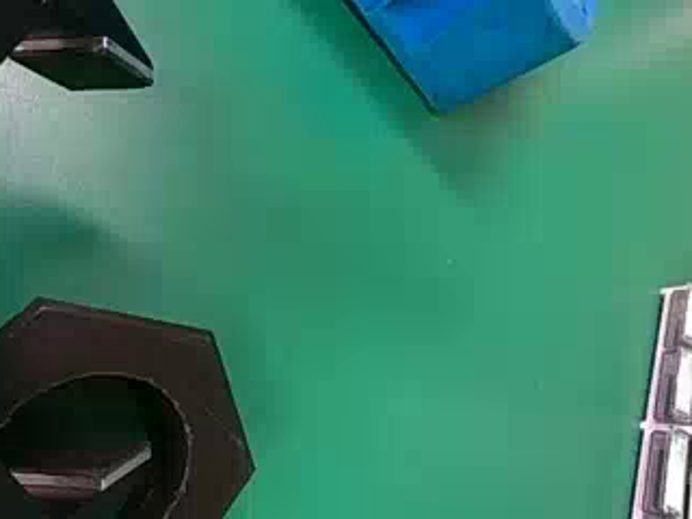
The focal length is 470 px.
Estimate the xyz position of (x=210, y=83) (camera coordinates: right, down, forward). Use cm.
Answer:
(-6.3, -8.2, 22.3)

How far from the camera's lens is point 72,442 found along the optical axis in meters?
0.17

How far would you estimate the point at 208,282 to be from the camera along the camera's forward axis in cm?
20.9

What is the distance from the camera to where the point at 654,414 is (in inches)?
16.46

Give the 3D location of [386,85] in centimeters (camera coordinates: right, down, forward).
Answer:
(2.5, -10.8, 29.0)

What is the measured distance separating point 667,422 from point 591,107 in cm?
31.3

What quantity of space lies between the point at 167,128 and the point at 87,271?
0.227ft

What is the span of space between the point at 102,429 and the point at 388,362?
0.14 meters

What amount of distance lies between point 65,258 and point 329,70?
16.6cm

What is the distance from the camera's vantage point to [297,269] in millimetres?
235

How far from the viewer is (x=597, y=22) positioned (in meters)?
0.49

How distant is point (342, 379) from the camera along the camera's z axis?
0.24 metres

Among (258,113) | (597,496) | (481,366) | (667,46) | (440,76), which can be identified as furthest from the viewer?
(667,46)

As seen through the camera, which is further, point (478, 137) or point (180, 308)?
point (478, 137)

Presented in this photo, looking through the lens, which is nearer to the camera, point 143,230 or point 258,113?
point 143,230

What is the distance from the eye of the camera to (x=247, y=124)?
9.09 inches

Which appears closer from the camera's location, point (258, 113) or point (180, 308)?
point (180, 308)

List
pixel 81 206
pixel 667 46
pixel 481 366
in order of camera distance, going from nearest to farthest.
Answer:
pixel 81 206 < pixel 481 366 < pixel 667 46

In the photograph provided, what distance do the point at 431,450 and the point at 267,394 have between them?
113 millimetres

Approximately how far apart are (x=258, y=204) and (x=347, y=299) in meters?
0.07

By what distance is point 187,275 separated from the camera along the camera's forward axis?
0.671 feet

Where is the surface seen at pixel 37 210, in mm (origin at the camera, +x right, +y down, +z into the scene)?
(-112, -18, 177)

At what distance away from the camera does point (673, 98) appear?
0.61m
